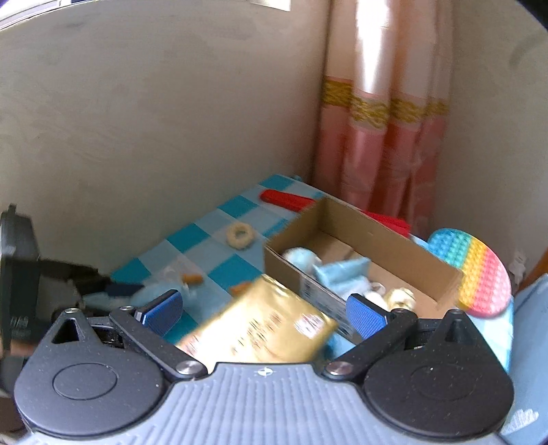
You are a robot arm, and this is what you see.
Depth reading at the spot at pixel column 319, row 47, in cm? 44.6 centimeters.
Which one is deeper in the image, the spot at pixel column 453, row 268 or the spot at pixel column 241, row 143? The spot at pixel column 241, row 143.
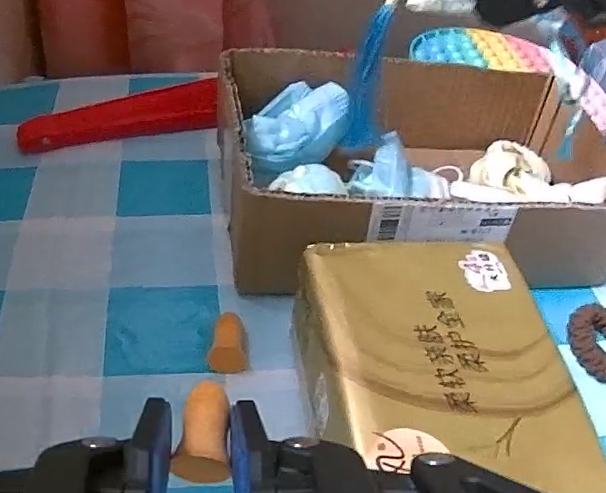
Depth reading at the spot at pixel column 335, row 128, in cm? 35.8 centimeters.
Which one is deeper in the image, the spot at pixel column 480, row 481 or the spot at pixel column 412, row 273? The spot at pixel column 412, row 273.
